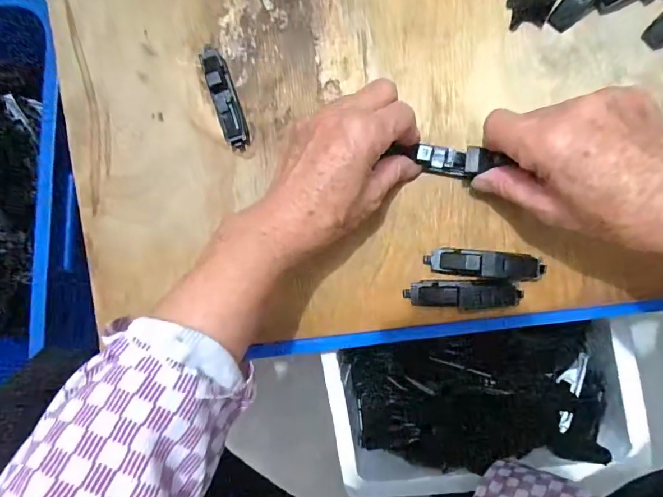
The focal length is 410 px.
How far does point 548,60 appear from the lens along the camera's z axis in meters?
0.292

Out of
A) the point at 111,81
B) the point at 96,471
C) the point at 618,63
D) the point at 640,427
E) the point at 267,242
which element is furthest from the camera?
the point at 640,427

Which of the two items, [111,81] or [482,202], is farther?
[111,81]

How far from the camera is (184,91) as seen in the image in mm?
330

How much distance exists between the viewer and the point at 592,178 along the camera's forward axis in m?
0.213

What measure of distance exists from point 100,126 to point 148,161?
0.052m

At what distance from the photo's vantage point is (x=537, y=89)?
0.967 ft

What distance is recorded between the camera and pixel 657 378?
1.909 feet

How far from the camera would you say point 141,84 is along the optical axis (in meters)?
0.335

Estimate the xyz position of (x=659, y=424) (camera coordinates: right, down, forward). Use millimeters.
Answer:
(467, 251, 577)

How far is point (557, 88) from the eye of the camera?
292mm

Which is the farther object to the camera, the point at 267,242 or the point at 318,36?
the point at 318,36

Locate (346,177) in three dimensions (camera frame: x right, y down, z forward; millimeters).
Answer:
(9, -43, 245)

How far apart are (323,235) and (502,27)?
20.6 centimetres

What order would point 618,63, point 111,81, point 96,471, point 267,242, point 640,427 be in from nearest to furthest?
point 96,471 < point 267,242 < point 618,63 < point 111,81 < point 640,427

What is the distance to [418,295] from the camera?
1.000 feet

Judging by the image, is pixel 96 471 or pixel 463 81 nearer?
pixel 96 471

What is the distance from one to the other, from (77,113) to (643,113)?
405 millimetres

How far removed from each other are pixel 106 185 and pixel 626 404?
519 mm

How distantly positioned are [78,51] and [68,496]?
33.3 cm

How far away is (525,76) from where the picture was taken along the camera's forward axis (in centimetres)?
29.6

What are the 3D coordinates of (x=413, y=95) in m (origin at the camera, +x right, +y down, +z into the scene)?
(0.062, -0.116, 0.307)

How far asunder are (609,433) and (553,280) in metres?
0.238
